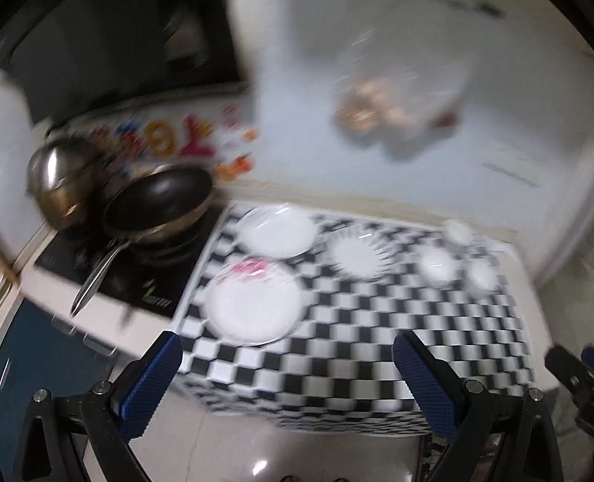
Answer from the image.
Along the camera's viewing axis, the spot at pixel 114,157 is 664 mm out.
Of the spot at pixel 349,474 and the spot at pixel 248,246, the one in front from the camera's view is the spot at pixel 248,246.
The real-world distance between the spot at pixel 349,474 and the spot at pixel 114,157 is approximately 1612 mm.
From where the picture was taken, the spot at pixel 418,57 is about 416 mm away.
The distance from the camera to the spot at pixel 323,286 is 606 mm.
